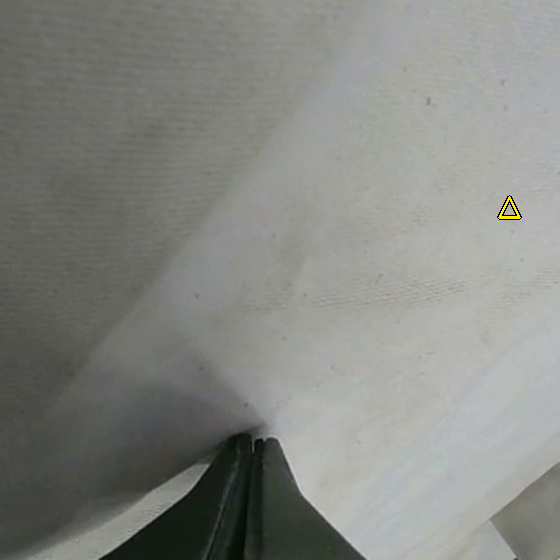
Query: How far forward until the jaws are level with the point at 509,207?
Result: 23 mm
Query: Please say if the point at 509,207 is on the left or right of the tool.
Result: right
